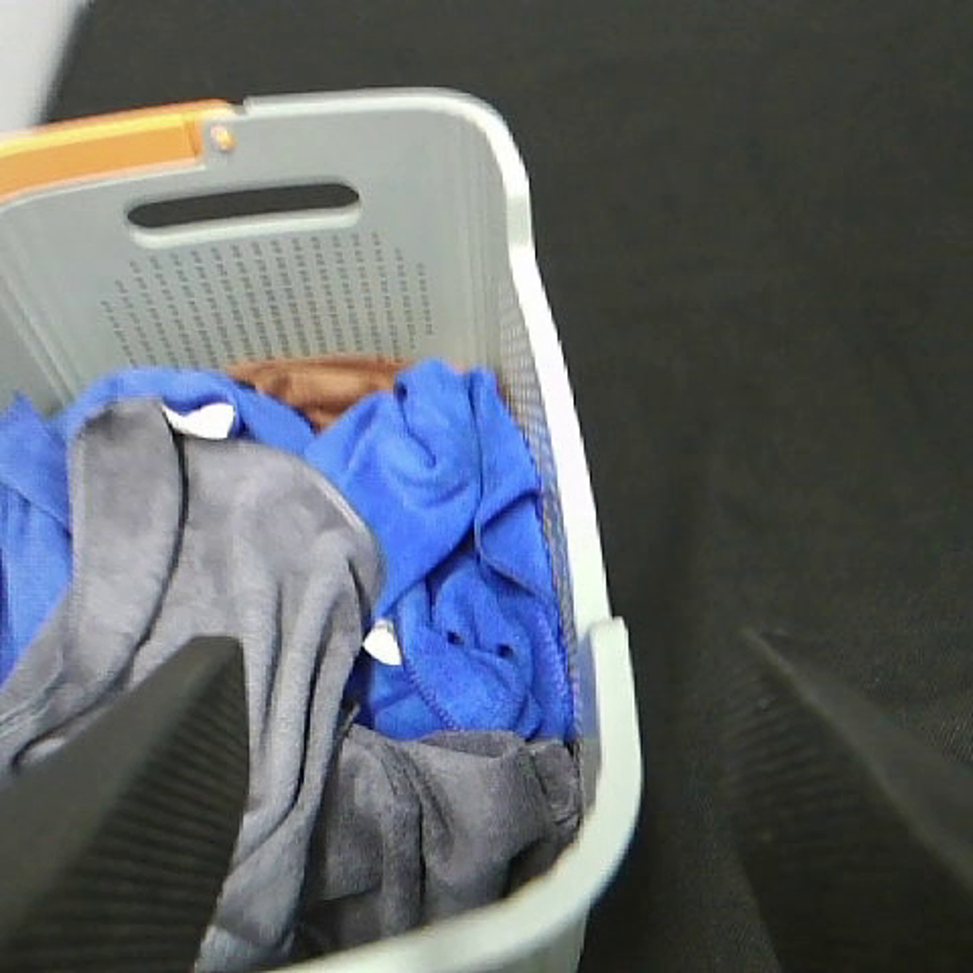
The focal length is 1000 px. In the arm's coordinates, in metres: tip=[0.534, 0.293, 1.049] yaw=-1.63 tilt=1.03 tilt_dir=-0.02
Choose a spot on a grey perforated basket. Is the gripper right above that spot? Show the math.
Grey perforated basket: at (552, 406)
Spot straight below the gripper: (504, 951)
Error right in the image ≈ 0.019 m
Error up in the image ≈ 0.185 m
Image right, in the arm's axes = (cos(yaw), sin(yaw)) = (cos(-1.63), sin(-1.63)) = (-0.059, -0.998)
Image up, in the arm's axes = (-sin(yaw), cos(yaw)) = (0.998, -0.059)
Move = error right · image right + error up · image up = 0.019 · (-0.059, -0.998) + 0.185 · (0.998, -0.059) = (0.184, -0.030) m
Goal = tip + move = (0.534, 0.293) + (0.184, -0.030) = (0.718, 0.263) m
Distance to move = √(0.184² + (-0.030)²) = 0.186 m
Lined up (within 0.02 m)? 0.186 ≥ 0.02, so no
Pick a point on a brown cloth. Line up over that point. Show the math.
Brown cloth: at (321, 382)
Spot straight below the gripper: (504, 951)
Error right in the image ≈ -0.101 m
Error up in the image ≈ 0.317 m
Image right, in the arm's axes = (cos(yaw), sin(yaw)) = (cos(-1.63), sin(-1.63)) = (-0.059, -0.998)
Image up, in the arm's axes = (-sin(yaw), cos(yaw)) = (0.998, -0.059)
Move = error right · image right + error up · image up = -0.101 · (-0.059, -0.998) + 0.317 · (0.998, -0.059) = (0.322, 0.082) m
Goal = tip + move = (0.534, 0.293) + (0.322, 0.082) = (0.856, 0.375) m
Distance to move = √(0.322² + 0.082²) = 0.332 m
Already lined up (within 0.02 m)? 0.332 ≥ 0.02, so no
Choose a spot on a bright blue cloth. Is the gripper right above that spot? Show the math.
Bright blue cloth: at (444, 530)
Spot straight below the gripper: (504, 951)
Error right in the image ≈ -0.026 m
Error up in the image ≈ 0.193 m
Image right, in the arm's axes = (cos(yaw), sin(yaw)) = (cos(-1.63), sin(-1.63)) = (-0.059, -0.998)
Image up, in the arm's axes = (-sin(yaw), cos(yaw)) = (0.998, -0.059)
Move = error right · image right + error up · image up = -0.026 · (-0.059, -0.998) + 0.193 · (0.998, -0.059) = (0.194, 0.015) m
Goal = tip + move = (0.534, 0.293) + (0.194, 0.015) = (0.728, 0.308) m
Distance to move = √(0.194² + 0.015²) = 0.195 m
Lined up (within 0.02 m)? 0.195 ≥ 0.02, so no
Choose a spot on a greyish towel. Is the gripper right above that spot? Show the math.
Greyish towel: at (244, 586)
Spot straight below the gripper: (504, 951)
Error right in the image ≈ -0.106 m
Error up in the image ≈ 0.156 m
Image right, in the arm's axes = (cos(yaw), sin(yaw)) = (cos(-1.63), sin(-1.63)) = (-0.059, -0.998)
Image up, in the arm's axes = (-sin(yaw), cos(yaw)) = (0.998, -0.059)
Move = error right · image right + error up · image up = -0.106 · (-0.059, -0.998) + 0.156 · (0.998, -0.059) = (0.162, 0.097) m
Goal = tip + move = (0.534, 0.293) + (0.162, 0.097) = (0.696, 0.390) m
Distance to move = √(0.162² + 0.097²) = 0.189 m
Lined up (within 0.02 m)? 0.189 ≥ 0.02, so no
